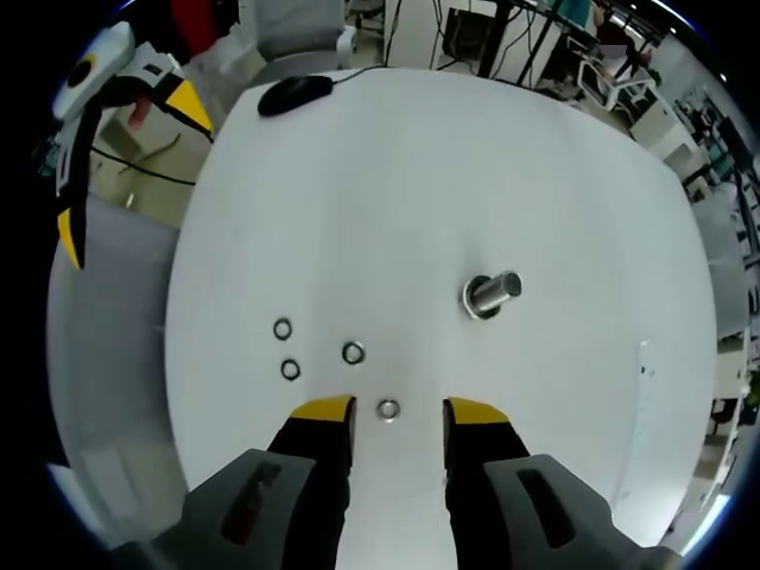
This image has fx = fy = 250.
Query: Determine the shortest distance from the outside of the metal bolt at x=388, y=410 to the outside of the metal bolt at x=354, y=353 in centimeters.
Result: Around 3.6 cm
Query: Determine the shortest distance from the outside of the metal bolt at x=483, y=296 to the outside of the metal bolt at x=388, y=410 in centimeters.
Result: Around 9.0 cm
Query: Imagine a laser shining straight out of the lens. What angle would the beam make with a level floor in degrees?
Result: Around 76 deg
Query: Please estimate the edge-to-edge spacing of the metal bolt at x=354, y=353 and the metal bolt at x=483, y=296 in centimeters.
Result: Around 8.6 cm
